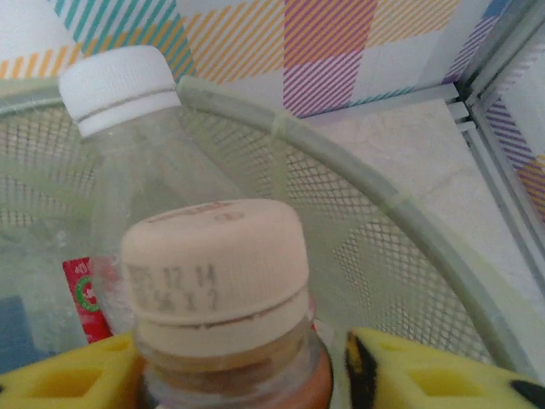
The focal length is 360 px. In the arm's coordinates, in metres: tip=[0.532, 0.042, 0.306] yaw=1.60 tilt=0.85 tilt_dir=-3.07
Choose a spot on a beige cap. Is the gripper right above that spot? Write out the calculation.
Beige cap: pixel (216, 265)
Where the gripper would land: (254, 346)
Error right in the picture ≈ -0.004 m
Error up in the picture ≈ 0.010 m
Picture right, in the arm's axes = (cos(yaw), sin(yaw)) = (cos(1.60), sin(1.60)) = (-0.029, 1.000)
Picture up, in the arm's axes = (-sin(yaw), cos(yaw)) = (-1.000, -0.029)
Move = error right × picture right + error up × picture up = -0.004 × (-0.029, 1.000) + 0.010 × (-1.000, -0.029) = (-0.010, -0.004) m
Target = tip + move = (0.532, 0.042) + (-0.010, -0.004) = (0.522, 0.038) m
Distance to move = √((-0.010)² + (-0.004)²) = 0.011 m
Lined up (within 0.02 m)? 0.011 < 0.02, so yes
